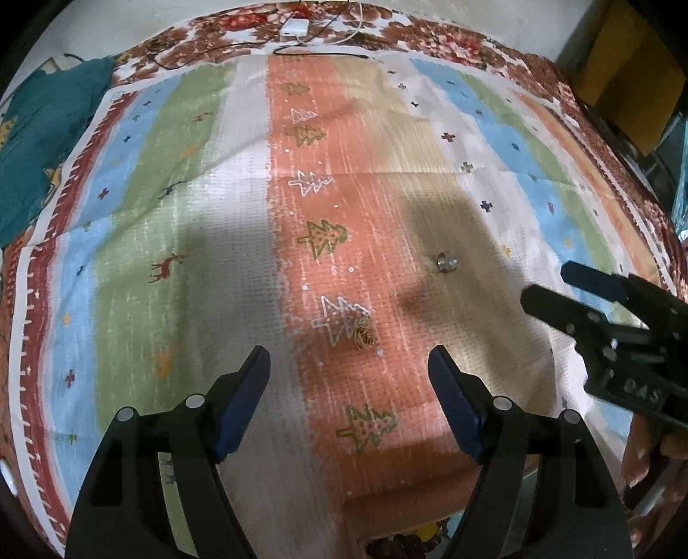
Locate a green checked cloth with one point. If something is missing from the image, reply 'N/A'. N/A
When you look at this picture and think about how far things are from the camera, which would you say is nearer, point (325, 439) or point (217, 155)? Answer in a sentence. It looks like point (325, 439) is nearer.
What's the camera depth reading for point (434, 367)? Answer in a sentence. It's about 10.7cm away.
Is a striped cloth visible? Yes
